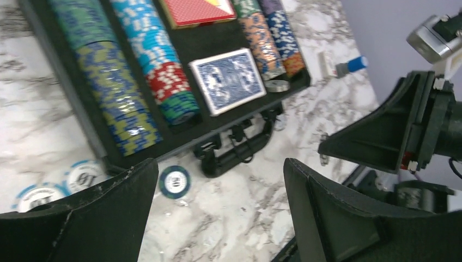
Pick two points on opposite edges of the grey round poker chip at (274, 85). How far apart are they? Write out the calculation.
Real size ≈ 3.6 cm
Opposite edges: (265, 86), (289, 85)
Size in the image = √((289 − 265)² + (86 − 85)²) = 24 px
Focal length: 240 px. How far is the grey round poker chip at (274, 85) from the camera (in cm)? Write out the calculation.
Depth = focal length × real size / size in the image = 240 × 3.6 / 24 = 36.0 cm
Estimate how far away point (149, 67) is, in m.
0.232
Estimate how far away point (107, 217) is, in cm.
8.7
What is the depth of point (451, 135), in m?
0.219
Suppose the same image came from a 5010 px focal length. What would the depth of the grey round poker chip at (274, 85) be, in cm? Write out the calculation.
Depth = focal length × real size / size in the image = 5010 × 3.6 / 24 = 751.5 cm
